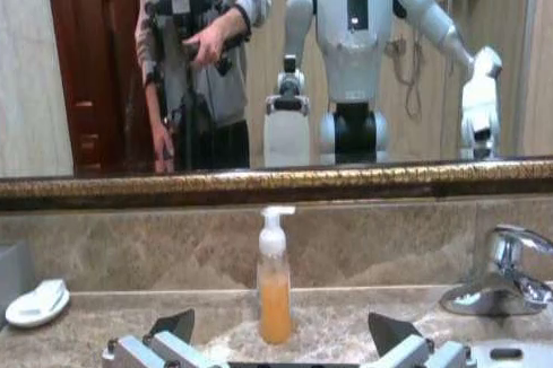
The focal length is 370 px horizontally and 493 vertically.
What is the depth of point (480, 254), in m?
0.584
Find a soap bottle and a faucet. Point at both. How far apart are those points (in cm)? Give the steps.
Soap bottle: at (273, 269), depth ≈ 49.2 cm
Faucet: at (499, 289), depth ≈ 50.6 cm
Gap across the image ≈ 31.2 cm
Depth gap = 50.6 - 49.2 = 1.4 cm
Distance = √(gap across the image² + depth gap²) = √(31.2² + 1.4²) = 31.2 cm
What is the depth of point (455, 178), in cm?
56.7
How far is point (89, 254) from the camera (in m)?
0.609
